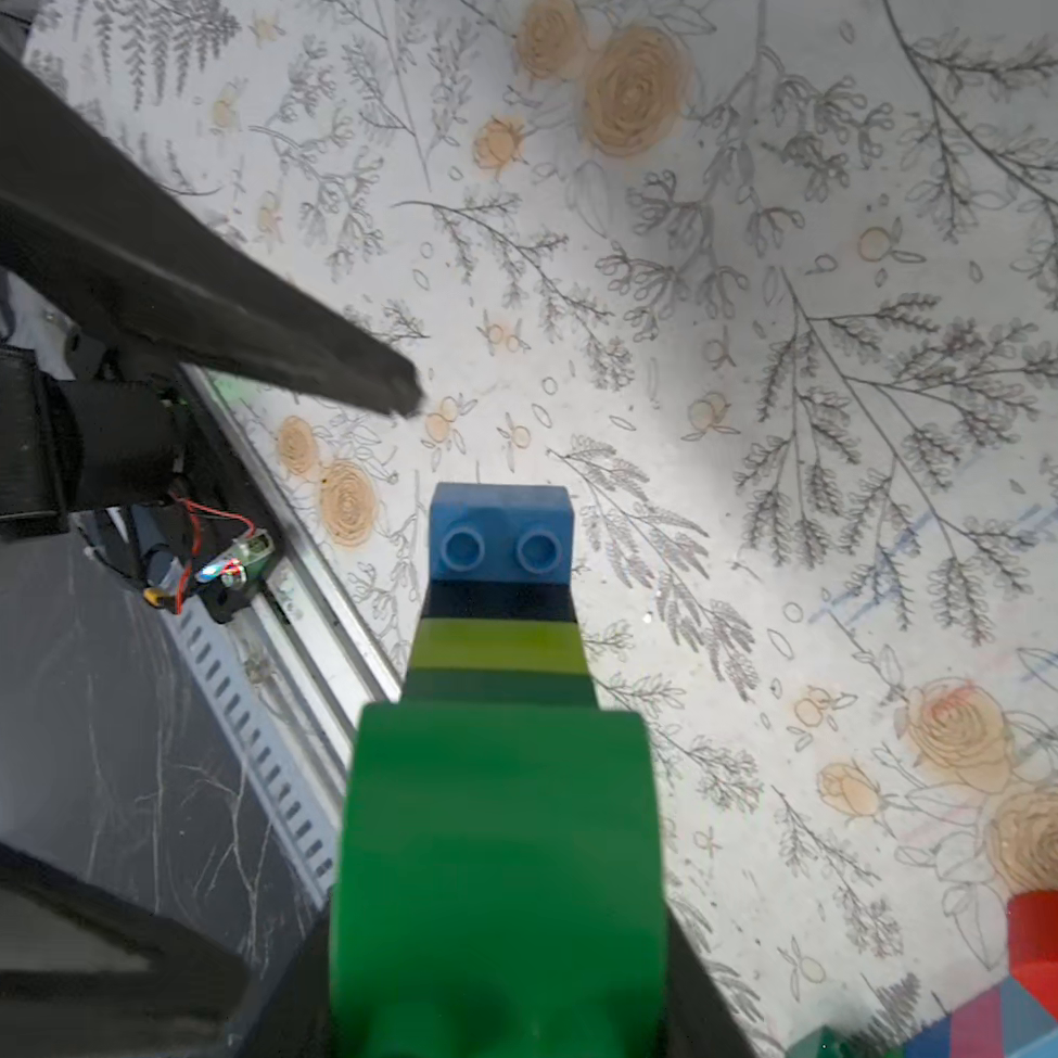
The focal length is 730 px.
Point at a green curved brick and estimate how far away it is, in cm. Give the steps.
Pixel: (498, 874)
Endpoints: (330, 929), (665, 929)
Apparent span = 665 - 330 = 335 px
True span ~ 3.2 cm
Depth = focal length * true span / apparent span = 730 * 3.2 / 335 = 7.0 cm
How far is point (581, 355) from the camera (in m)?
0.277
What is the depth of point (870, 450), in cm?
22.8
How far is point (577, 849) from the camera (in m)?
0.071
